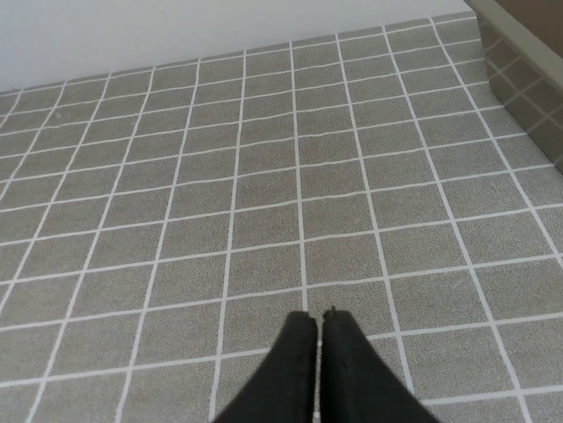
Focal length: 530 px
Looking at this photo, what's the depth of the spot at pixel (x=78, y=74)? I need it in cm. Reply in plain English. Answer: From where the picture was taken, the spot at pixel (x=78, y=74) is about 58.1 cm away.
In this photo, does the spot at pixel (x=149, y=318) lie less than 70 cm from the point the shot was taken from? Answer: Yes.
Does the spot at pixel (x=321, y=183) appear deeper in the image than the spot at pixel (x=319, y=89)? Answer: No.
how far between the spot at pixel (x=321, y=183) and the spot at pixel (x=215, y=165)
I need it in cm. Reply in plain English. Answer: The spot at pixel (x=321, y=183) and the spot at pixel (x=215, y=165) sit about 9.0 cm from each other.
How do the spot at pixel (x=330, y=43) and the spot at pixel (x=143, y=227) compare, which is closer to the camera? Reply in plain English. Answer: Of the spot at pixel (x=143, y=227) and the spot at pixel (x=330, y=43), the one nearer the lens is the spot at pixel (x=143, y=227).
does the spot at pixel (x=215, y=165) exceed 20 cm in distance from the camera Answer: Yes.
